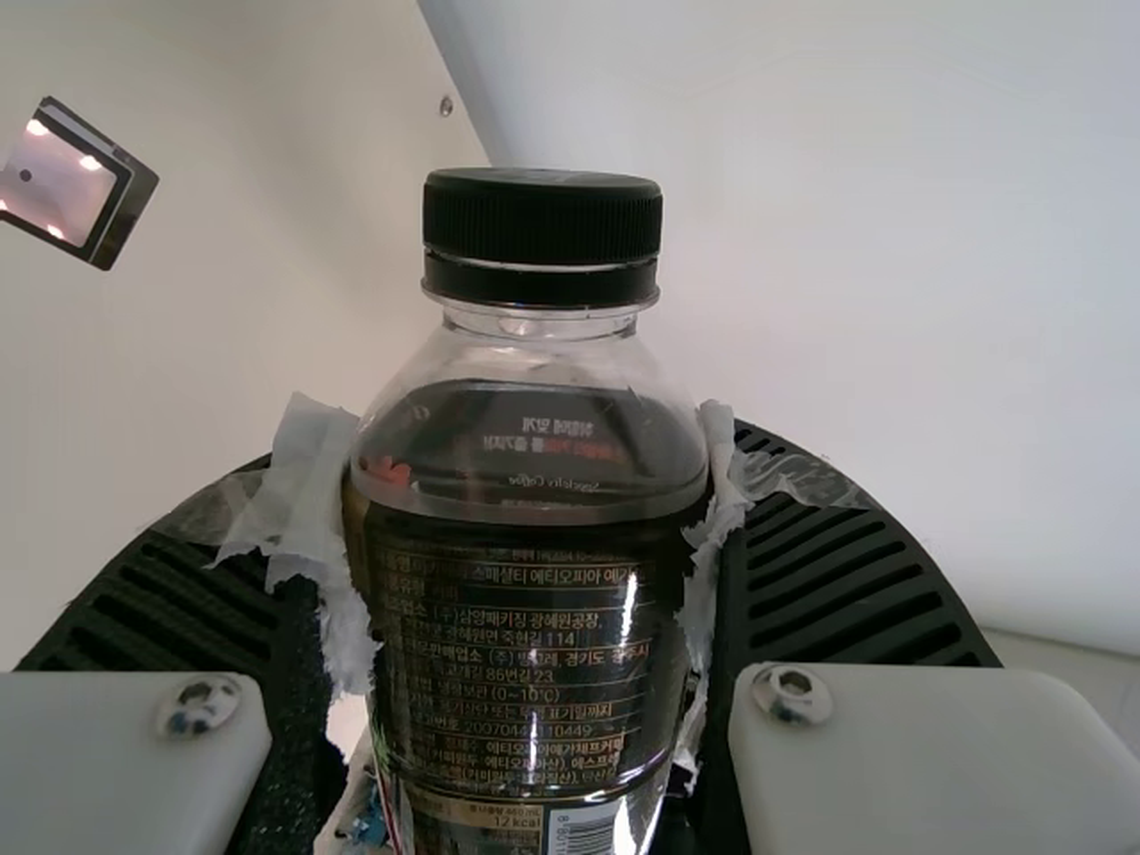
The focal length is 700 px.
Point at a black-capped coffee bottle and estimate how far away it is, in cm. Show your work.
Location: (537, 588)
Edges: (342, 512), (709, 512)
Size in pixels = 709 - 342 = 367 px
True size ≈ 5.3 cm
Distance = focal length * true size / size in pixels = 700 * 5.3 / 367 = 10.1 cm
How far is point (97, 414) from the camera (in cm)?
34.1
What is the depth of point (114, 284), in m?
0.32
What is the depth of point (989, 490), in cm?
85.9
